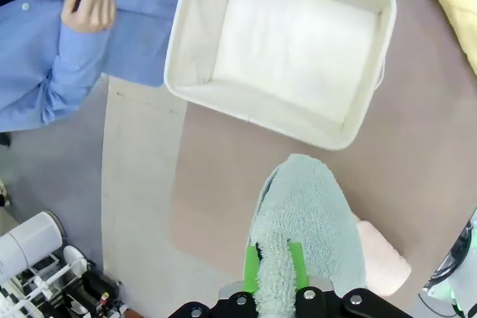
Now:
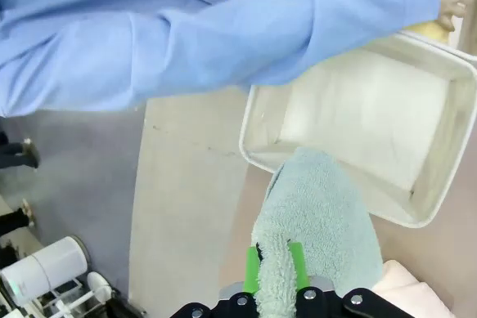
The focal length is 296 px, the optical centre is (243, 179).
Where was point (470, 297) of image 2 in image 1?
[422, 240]
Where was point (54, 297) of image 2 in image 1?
[32, 274]
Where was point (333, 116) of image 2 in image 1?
[262, 54]
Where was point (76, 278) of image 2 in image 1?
[52, 253]
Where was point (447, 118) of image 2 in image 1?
[374, 48]
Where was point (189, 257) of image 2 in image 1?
[158, 222]
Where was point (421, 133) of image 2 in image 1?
[351, 66]
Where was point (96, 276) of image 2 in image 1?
[71, 250]
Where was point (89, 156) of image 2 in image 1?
[58, 129]
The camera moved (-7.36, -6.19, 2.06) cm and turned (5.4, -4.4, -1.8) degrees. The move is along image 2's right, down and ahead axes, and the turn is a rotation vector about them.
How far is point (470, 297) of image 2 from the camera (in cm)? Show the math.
Match in image 1: (422, 240)
Lens distortion: too large to triangulate
Depth ~ 43.1 cm
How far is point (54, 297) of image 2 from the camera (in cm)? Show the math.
Match in image 1: (32, 274)
Lens distortion: too large to triangulate
Depth ~ 248.2 cm
